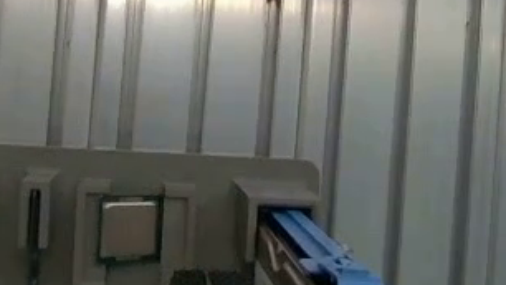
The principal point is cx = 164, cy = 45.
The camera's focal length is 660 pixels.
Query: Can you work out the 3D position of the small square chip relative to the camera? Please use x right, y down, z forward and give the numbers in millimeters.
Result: [-18, 98, 358]
